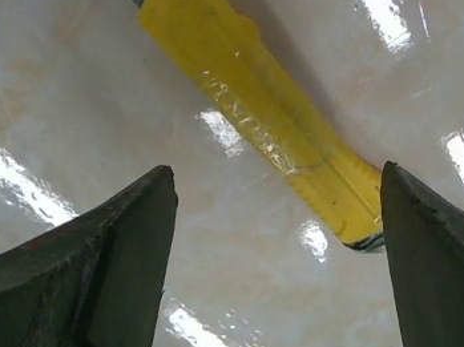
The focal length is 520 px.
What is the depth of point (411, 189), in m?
0.123
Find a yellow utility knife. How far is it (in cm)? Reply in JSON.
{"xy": [214, 41], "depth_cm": 14.3}
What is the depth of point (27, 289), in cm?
6.6
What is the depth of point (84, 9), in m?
0.145
